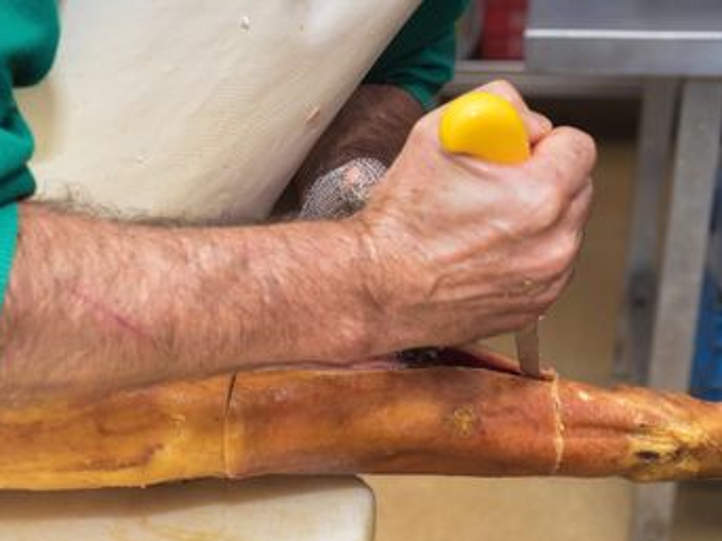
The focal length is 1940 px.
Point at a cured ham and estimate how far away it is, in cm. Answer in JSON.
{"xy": [270, 434], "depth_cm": 126.5}
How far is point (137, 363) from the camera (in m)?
1.161
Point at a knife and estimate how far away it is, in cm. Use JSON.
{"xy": [495, 146], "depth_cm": 114.9}
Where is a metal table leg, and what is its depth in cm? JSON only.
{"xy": [676, 304], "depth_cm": 203.2}
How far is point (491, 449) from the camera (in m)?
1.289
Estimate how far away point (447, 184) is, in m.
1.174
